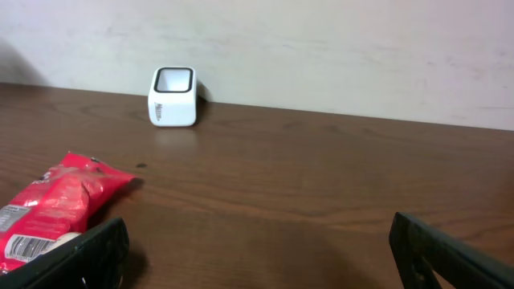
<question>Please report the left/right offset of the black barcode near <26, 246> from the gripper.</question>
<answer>left: 20.7 centimetres</answer>
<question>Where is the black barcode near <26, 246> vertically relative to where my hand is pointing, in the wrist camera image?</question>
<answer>down: 11.1 centimetres</answer>
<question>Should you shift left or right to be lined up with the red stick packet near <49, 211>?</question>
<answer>left</answer>
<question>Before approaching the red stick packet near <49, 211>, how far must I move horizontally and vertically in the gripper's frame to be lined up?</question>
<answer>left: 21.1 centimetres / down: 10.2 centimetres</answer>
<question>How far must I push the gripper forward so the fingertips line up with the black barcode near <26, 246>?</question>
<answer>approximately 10.1 centimetres</answer>
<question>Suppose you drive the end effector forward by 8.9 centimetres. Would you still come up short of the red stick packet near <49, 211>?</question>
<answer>yes</answer>
